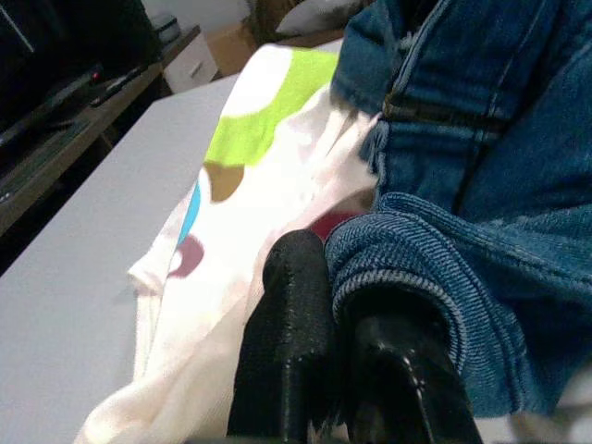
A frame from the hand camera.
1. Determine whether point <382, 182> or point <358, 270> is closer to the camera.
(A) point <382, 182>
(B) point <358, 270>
B
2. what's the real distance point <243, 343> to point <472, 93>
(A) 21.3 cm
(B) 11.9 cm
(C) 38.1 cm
B
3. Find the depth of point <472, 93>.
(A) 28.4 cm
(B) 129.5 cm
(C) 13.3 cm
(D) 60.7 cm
C
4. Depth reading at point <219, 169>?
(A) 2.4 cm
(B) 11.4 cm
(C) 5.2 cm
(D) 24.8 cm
D
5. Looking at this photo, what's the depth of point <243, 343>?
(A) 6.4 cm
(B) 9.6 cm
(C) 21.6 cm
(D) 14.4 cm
A
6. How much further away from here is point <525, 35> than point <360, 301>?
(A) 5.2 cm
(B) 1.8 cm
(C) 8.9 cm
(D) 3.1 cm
A
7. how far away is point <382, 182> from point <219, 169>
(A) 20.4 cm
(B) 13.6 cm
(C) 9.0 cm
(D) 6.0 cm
B
